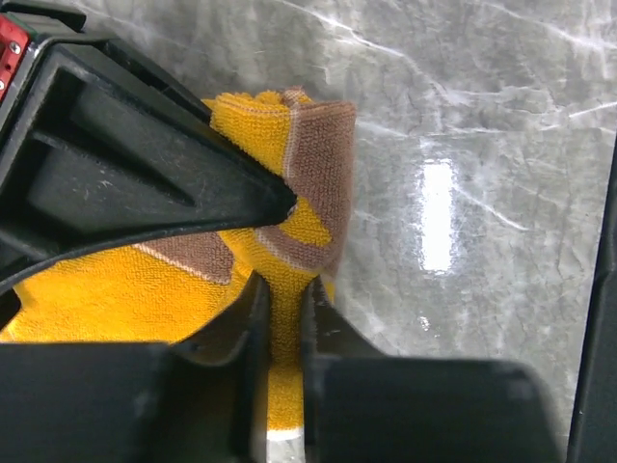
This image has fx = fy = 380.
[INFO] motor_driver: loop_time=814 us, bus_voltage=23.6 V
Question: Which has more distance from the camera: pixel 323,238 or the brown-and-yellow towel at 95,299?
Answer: brown-and-yellow towel at 95,299

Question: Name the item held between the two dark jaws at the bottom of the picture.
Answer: A yellow and brown towel

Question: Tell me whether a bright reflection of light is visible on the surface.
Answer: Yes, there is a bright reflection on it.

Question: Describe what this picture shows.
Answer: Black robotic grippers are pinching a folded yellow and brown towel on a shiny grey marbled surface.

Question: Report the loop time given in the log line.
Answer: The loop time is 814 us.

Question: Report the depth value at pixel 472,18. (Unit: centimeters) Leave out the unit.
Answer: 14.0

